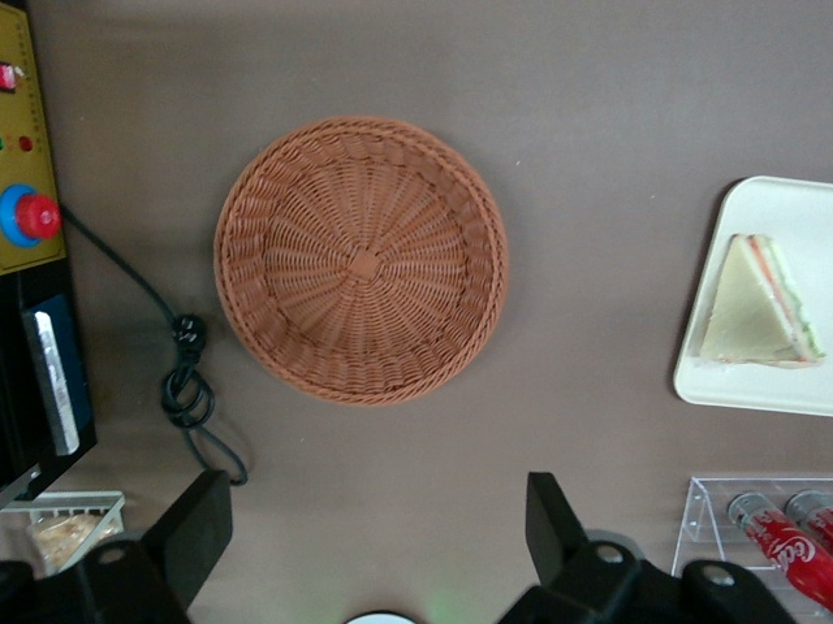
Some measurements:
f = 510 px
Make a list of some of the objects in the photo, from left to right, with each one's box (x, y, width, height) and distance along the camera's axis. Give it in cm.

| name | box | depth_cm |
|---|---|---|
| white plastic basket | [0, 490, 125, 86] | 62.0 |
| brown wicker basket | [215, 117, 293, 287] | 54.0 |
| clear plastic tray | [672, 477, 161, 147] | 66.3 |
| white square plate | [674, 177, 159, 239] | 54.4 |
| red soda can | [728, 493, 105, 118] | 55.4 |

